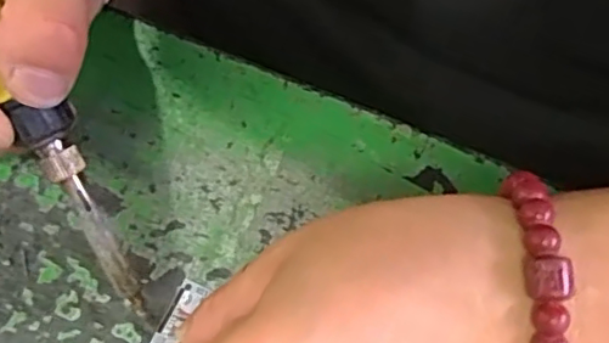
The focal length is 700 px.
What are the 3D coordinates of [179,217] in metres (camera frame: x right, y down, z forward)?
(-0.045, 0.017, 0.251)

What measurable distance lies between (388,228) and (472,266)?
2.3 cm

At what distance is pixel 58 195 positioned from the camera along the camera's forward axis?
255mm

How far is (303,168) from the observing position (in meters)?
0.258

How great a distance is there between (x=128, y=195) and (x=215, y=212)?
0.033 meters

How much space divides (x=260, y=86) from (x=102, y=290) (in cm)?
9.6

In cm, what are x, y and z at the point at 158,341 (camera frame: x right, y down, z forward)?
(-5.0, 5.8, 23.4)

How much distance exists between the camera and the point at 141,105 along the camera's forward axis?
26.9 centimetres

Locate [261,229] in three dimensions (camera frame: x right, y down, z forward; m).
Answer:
(-0.015, 0.021, 0.249)

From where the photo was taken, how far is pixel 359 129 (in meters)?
0.265

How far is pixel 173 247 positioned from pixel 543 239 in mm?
131

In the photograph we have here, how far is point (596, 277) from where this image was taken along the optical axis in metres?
0.169

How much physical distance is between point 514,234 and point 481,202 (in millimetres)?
12

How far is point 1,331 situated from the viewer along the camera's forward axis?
23.5 centimetres

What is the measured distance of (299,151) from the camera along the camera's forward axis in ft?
0.856

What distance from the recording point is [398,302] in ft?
0.541

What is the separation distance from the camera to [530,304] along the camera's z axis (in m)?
0.168
